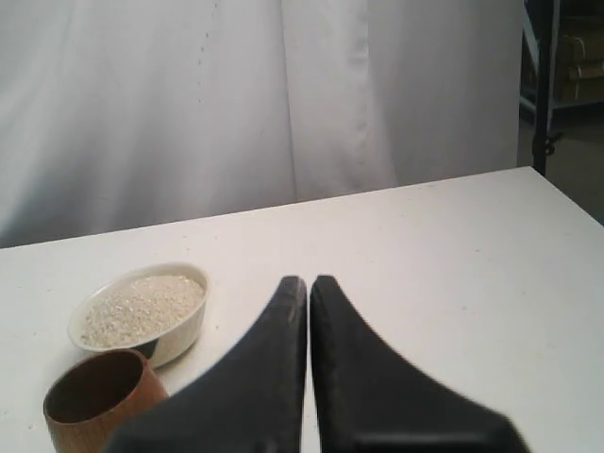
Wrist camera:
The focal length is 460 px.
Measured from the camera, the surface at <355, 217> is 62 cm away.
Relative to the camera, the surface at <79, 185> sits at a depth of 88 cm.
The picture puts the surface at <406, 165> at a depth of 88 cm.
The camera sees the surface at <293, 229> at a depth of 62 cm.
